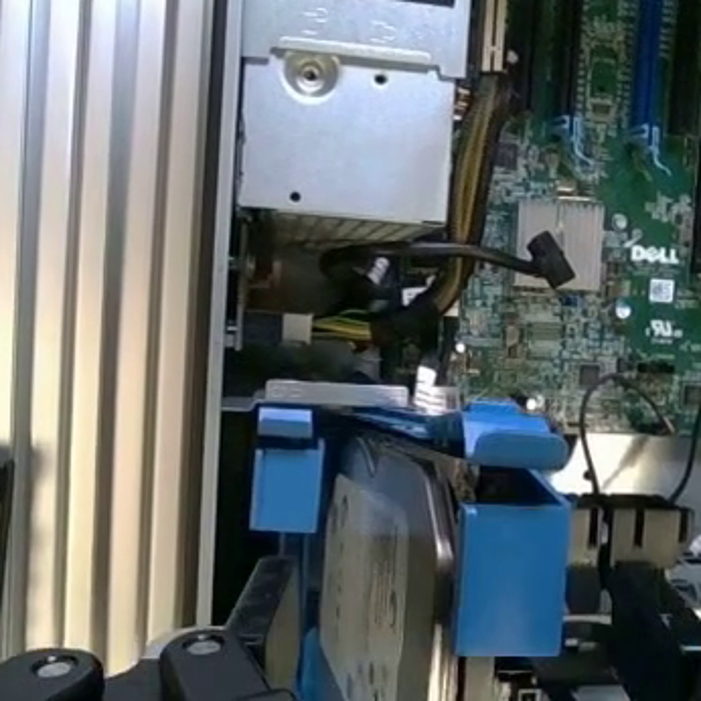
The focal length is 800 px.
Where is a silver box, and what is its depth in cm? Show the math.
Location: (349, 73)
Endpoints: (244, 44), (467, 55)
Span in pixels = sqrt((467 - 244)^2 + (55 - 44)^2) = 223 px
Actual span: about 6.6 cm
Distance from the camera = focal length * actual span / span in pixels = 800 * 6.6 / 223 = 23.7 cm
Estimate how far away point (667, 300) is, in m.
0.415
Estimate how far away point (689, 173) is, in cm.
41.2
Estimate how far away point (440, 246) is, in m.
0.309
